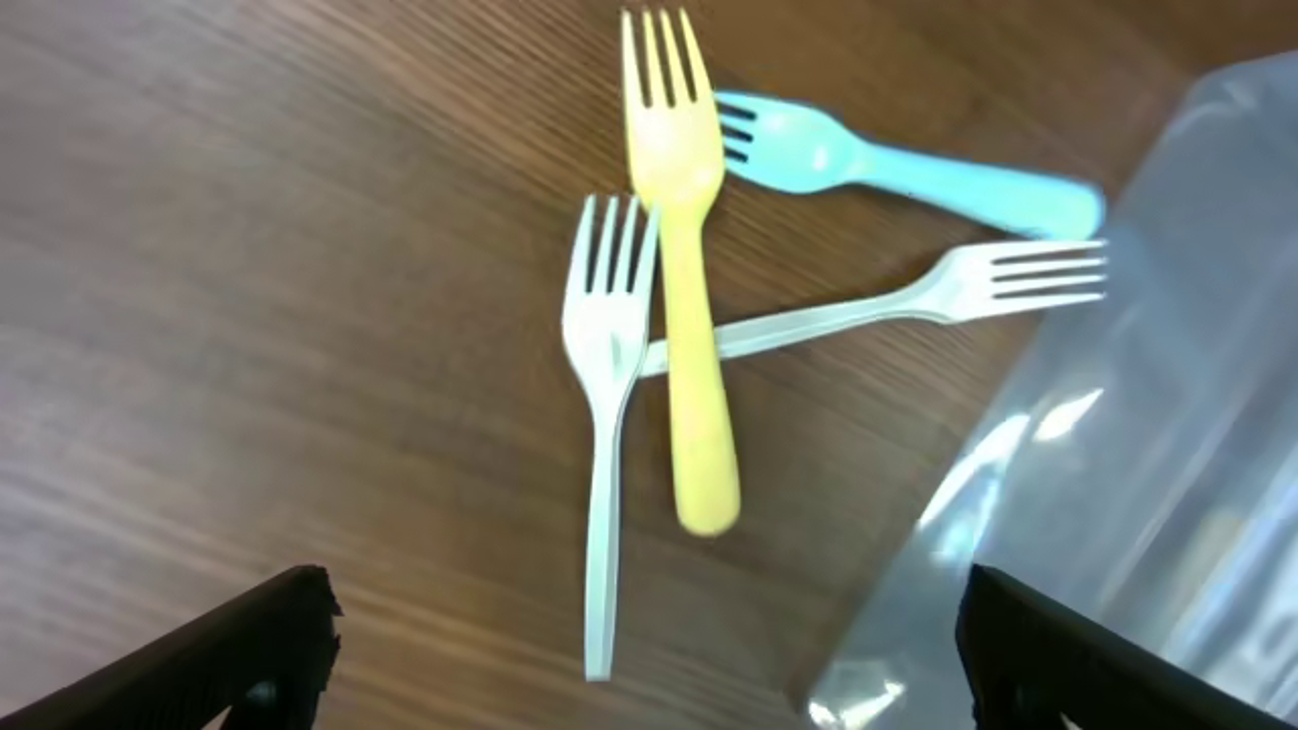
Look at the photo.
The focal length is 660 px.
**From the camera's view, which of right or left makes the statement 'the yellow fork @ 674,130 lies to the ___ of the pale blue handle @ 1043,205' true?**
Left

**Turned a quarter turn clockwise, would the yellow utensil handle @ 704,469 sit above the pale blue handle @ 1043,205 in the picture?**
Yes

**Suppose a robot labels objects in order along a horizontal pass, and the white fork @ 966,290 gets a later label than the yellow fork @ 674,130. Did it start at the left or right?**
Left

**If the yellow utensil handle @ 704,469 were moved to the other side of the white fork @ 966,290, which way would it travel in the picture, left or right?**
Right

